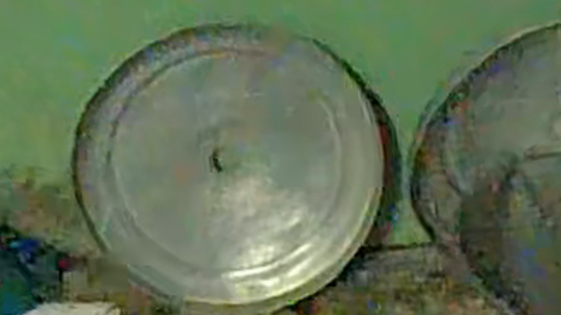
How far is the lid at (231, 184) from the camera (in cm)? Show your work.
Endpoints: (71, 167), (389, 167)
True span ≈ 25.8 cm
Apparent span = 389 − 71 = 318 px
Focal length ≈ 1060 px
Distance from the camera = focal length × true span ÷ apparent span = 1060 × 25.8 ÷ 318 = 86.0 cm
